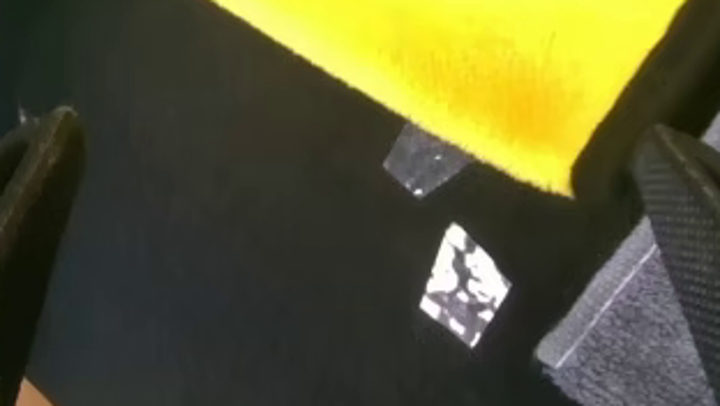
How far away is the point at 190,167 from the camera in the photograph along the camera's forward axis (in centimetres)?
24.3

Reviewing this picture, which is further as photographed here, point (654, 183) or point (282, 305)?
point (282, 305)

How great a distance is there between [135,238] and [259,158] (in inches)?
3.03

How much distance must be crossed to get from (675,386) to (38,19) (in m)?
0.246

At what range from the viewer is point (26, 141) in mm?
108

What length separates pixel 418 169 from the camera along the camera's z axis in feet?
0.625

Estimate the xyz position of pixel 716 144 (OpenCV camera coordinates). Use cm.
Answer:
(6.5, -1.1, 14.3)

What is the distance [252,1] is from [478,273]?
89mm

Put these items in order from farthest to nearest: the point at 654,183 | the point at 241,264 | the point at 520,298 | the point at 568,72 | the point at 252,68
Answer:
1. the point at 241,264
2. the point at 252,68
3. the point at 520,298
4. the point at 568,72
5. the point at 654,183

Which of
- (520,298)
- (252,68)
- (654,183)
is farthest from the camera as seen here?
(252,68)

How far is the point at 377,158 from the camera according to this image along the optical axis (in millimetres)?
198

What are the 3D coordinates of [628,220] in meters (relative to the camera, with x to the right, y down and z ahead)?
(0.056, 0.003, 0.162)

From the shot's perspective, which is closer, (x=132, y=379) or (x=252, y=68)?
(x=252, y=68)

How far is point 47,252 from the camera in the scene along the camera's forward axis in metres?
0.105

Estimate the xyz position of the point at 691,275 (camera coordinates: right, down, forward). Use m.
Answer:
(0.048, 0.010, 0.114)

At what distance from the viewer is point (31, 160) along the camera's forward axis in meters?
0.104

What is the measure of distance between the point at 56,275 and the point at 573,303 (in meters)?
0.226

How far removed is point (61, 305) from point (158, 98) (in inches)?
4.89

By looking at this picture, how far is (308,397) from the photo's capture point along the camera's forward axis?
0.773 feet

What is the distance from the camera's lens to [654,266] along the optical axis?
15.5 cm

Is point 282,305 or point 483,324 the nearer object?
point 483,324

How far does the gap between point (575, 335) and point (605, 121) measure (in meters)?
0.047

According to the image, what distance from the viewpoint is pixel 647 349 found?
158 millimetres
